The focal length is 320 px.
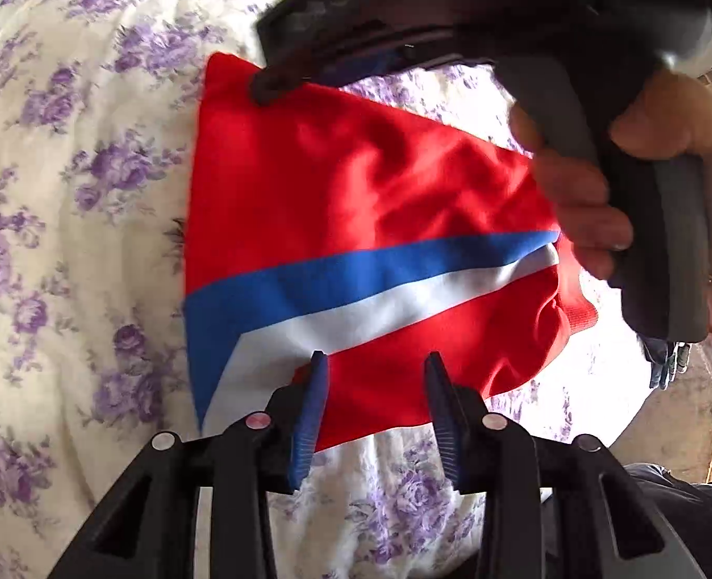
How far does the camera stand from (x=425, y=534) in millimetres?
143

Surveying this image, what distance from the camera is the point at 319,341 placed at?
124 mm

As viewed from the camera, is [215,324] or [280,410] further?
[215,324]

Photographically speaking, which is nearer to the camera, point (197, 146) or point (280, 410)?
point (280, 410)

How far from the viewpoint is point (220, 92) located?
13.1 cm

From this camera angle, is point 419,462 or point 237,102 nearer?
point 237,102

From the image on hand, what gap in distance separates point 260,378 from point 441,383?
0.213ft

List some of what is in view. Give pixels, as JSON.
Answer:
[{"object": "bed", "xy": [65, 200]}]

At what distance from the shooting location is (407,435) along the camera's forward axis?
0.16 m

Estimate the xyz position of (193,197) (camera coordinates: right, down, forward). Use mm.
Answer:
(-70, -38, 121)

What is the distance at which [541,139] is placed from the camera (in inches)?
3.19

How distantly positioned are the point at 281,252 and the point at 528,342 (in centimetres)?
13.1

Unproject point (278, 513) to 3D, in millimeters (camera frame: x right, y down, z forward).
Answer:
(-38, 105, 121)

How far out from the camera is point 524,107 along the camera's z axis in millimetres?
76

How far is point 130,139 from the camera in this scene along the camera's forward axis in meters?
0.12

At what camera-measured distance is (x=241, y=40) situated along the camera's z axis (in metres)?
0.16

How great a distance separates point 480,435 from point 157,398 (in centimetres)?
12.2

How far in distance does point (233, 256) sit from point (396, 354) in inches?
3.11
